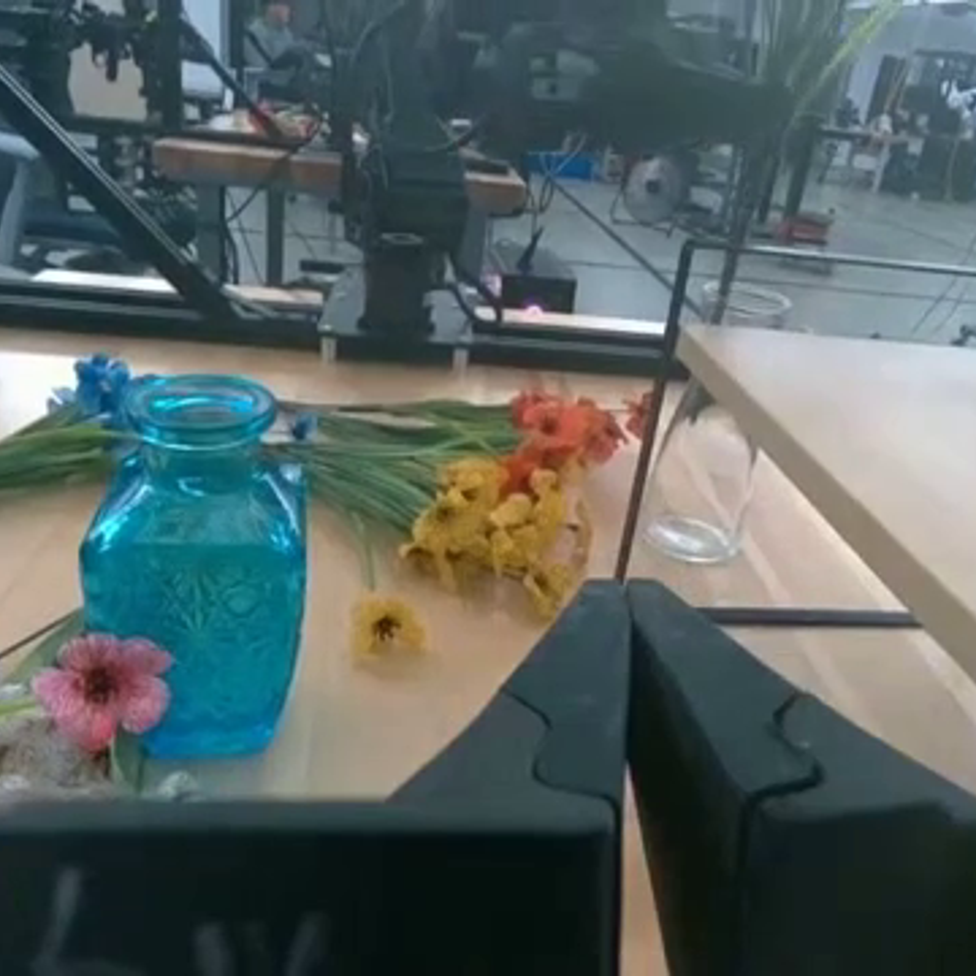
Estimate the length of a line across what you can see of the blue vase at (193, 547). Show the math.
True size: about 12.9 cm
Opposite edges: (193, 375), (193, 755)
Size in the image = 755 - 375 = 380 px
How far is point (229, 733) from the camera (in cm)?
30.3
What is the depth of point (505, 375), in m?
0.722
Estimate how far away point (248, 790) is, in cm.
29.9
